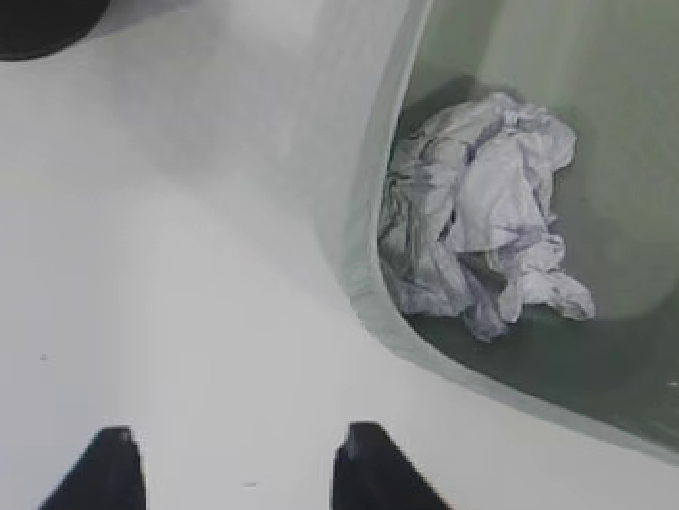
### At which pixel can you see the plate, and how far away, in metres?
This image doesn't seem to have a plate in it.

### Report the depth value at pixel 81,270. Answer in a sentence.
Pixel 81,270 sits 0.318 metres from the camera.

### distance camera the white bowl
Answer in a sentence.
I can't see the white bowl here.

